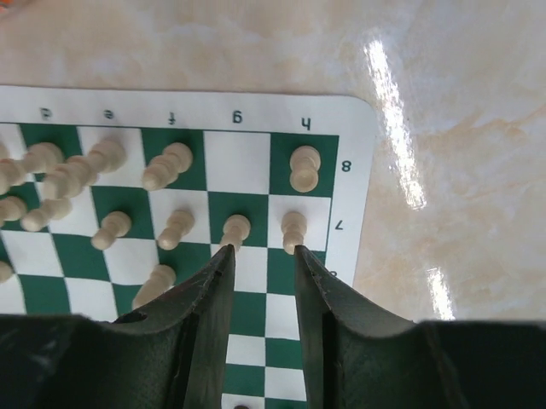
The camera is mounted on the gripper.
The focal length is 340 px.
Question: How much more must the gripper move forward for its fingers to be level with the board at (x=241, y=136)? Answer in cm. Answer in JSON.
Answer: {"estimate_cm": 7}

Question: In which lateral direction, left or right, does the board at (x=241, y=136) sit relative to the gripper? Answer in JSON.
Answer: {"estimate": "left"}

